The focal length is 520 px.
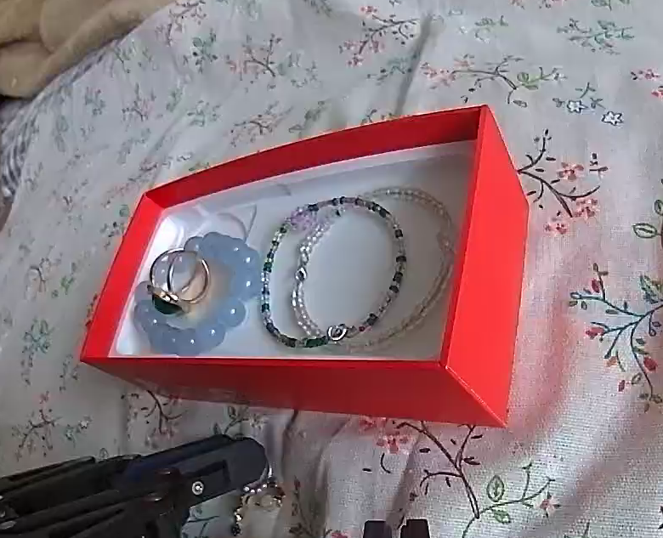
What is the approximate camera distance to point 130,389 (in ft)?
0.88

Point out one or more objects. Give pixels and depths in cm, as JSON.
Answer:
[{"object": "hard-to-identify trinket", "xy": [265, 497], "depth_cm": 19.7}]

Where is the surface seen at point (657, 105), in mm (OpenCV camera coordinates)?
(141, -84, 198)

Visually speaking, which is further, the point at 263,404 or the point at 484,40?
the point at 484,40

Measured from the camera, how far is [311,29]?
38.6cm

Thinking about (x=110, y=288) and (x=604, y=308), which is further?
(x=110, y=288)

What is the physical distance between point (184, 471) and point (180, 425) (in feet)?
0.23

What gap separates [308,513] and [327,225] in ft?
0.36

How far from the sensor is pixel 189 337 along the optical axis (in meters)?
0.20

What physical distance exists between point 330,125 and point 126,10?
1.200 ft

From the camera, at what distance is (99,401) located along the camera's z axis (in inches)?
10.90

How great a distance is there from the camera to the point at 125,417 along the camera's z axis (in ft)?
0.85

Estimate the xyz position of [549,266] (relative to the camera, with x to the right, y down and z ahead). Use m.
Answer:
(0.081, -0.004, 0.186)

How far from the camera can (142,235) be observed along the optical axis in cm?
25.7

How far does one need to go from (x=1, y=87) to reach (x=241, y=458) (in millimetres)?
1021

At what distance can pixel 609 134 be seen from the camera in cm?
20.2

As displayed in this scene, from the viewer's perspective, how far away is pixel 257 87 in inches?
15.88

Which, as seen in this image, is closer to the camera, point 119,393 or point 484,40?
point 119,393
